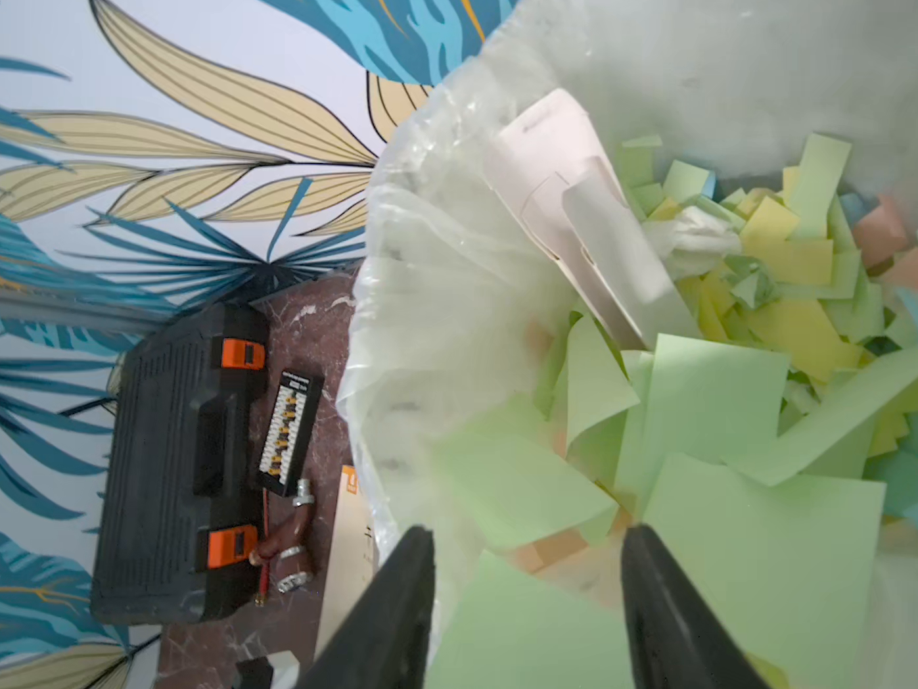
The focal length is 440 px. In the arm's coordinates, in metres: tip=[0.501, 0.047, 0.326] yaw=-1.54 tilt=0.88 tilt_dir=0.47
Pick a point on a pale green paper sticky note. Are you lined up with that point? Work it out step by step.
Pale green paper sticky note: at (793, 448)
Spot straight below the gripper: (641, 501)
Gap right in the image ~ 0.056 m
Gap up in the image ~ 0.019 m
Image right, in the arm's axes = (cos(yaw), sin(yaw)) = (cos(-1.54), sin(-1.54)) = (0.031, -1.000)
Image up, in the arm's axes = (-sin(yaw), cos(yaw)) = (1.000, 0.031)
Move = gap right * image right + gap up * image up = 0.056 * (0.031, -1.000) + 0.019 * (1.000, 0.031) = (0.021, -0.055) m
New position = tip + move = (0.501, 0.047) + (0.021, -0.055) = (0.522, -0.008) m
Length of the move = sqrt(0.021**2 + (-0.055)**2) = 0.059 m
Lined up (within 0.02 m)? 0.059 >= 0.02, so no
